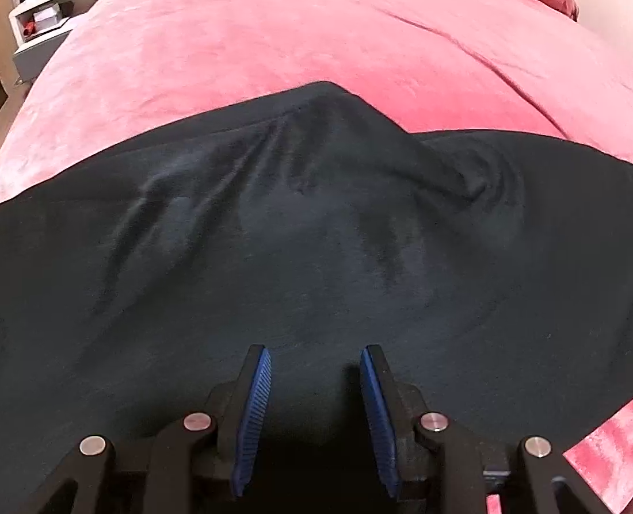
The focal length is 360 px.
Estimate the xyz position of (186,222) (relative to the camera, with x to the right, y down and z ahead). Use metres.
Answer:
(-0.066, -0.018, 0.170)

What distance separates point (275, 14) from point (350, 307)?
0.430 m

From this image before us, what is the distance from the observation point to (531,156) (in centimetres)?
23.4

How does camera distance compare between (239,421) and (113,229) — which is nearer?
(239,421)

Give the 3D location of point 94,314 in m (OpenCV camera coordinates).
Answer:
(-0.106, 0.027, 0.143)

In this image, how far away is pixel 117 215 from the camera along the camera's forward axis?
170mm

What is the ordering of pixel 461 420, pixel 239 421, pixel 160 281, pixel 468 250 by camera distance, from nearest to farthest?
pixel 239 421, pixel 461 420, pixel 160 281, pixel 468 250

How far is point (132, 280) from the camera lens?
0.154 m

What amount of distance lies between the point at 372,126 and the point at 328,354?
0.140 m

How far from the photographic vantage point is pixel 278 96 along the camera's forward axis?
0.207m

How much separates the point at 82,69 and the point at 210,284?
1.278 feet

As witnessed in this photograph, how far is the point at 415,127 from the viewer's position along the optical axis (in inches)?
10.38

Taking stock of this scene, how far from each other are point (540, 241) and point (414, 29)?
1.203ft

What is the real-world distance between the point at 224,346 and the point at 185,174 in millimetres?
97

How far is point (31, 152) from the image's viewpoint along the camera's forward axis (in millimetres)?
247

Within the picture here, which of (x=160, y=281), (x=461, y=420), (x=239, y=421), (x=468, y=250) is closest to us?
(x=239, y=421)

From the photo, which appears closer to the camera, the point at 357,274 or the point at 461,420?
the point at 461,420

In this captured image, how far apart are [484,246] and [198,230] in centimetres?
15.5

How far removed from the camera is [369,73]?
306 millimetres

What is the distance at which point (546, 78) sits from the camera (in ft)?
1.229

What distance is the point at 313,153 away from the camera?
0.636 feet

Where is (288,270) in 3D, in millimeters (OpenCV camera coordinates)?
(-13, 6, 165)

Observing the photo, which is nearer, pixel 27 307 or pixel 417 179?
pixel 27 307
